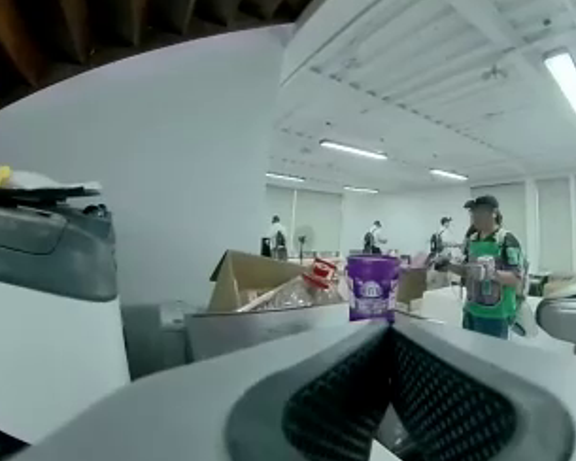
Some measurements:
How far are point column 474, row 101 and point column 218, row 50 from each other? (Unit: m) Somewhere around 2.667m.
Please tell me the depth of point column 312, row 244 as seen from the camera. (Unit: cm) Roughly 589.0cm.
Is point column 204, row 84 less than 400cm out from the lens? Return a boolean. True
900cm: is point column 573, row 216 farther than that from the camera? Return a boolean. False
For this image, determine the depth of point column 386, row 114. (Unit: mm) I'd estimate 3233mm.
